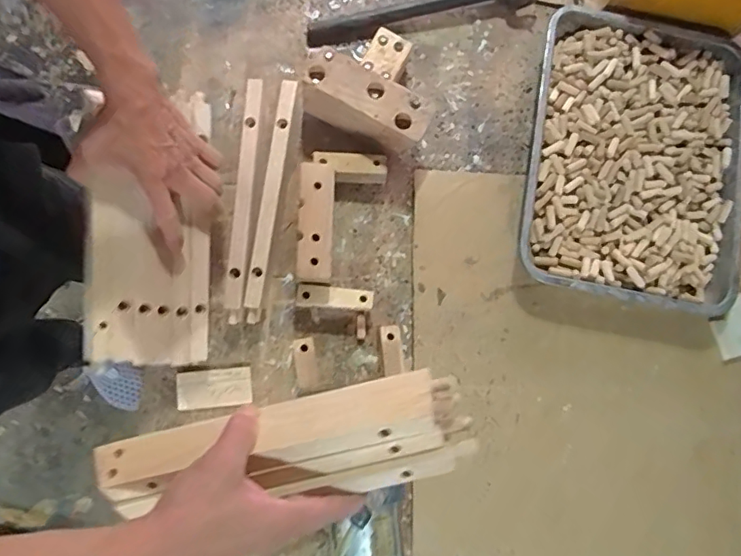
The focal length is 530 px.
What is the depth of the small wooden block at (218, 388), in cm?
65.7
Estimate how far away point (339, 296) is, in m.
0.660
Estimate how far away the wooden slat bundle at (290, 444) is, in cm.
42.2
